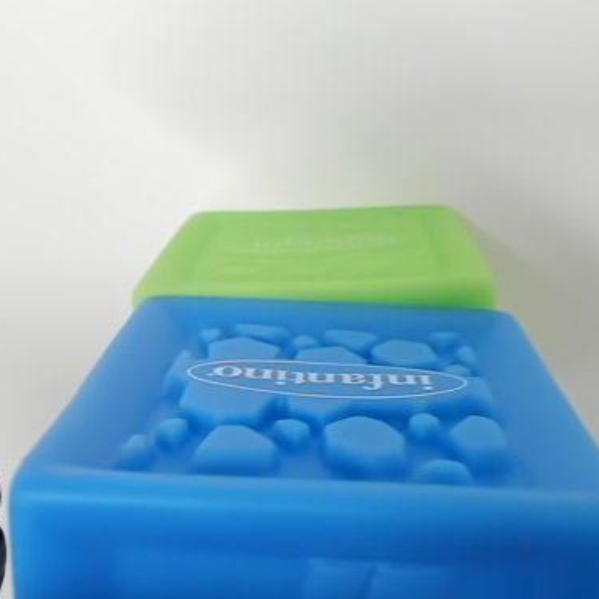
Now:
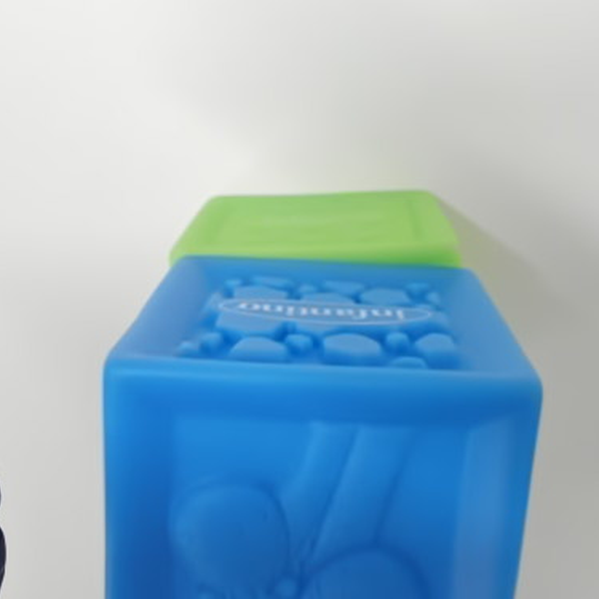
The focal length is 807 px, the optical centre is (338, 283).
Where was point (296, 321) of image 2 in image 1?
[288, 396]
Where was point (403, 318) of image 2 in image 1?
[430, 389]
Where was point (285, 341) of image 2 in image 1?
[272, 430]
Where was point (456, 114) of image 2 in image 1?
[477, 119]
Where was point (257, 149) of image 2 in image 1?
[247, 159]
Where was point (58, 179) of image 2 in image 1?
[15, 193]
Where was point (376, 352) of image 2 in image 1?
[397, 447]
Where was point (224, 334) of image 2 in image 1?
[190, 420]
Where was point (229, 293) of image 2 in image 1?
[202, 349]
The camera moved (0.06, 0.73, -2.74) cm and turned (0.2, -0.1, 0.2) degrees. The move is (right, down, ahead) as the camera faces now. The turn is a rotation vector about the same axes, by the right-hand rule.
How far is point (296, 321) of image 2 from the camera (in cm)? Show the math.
In image 1: (288, 396)
Lens distortion: small
Corrected for the turn = (288, 396) rotated by (-0.2, 0.1, -0.2) degrees = (290, 399)
Disparity in y = 399 - 321 = 78 px
Pixels from centre = 399 - 283 = 116 px
Depth = (focal length * move down - pixels from centre * move ahead) / disparity = (807 * 0.73 - 116 * (-2.74)) / 78 = (589.11 - (-317.84)) / 78 = 906.95 / 78 = 11.6 cm
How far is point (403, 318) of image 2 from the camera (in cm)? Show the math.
In image 1: (430, 389)
Lens distortion: small
Corrected for the turn = (430, 389) rotated by (-0.2, 0.1, -0.2) degrees = (432, 392)
Disparity in y = 392 - 318 = 74 px
Pixels from centre = 392 - 283 = 109 px
Depth = (focal length * move down - pixels from centre * move ahead) / disparity = (807 * 0.73 - 109 * (-2.74)) / 74 = (589.11 - (-298.66)) / 74 = 887.77 / 74 = 12.0 cm
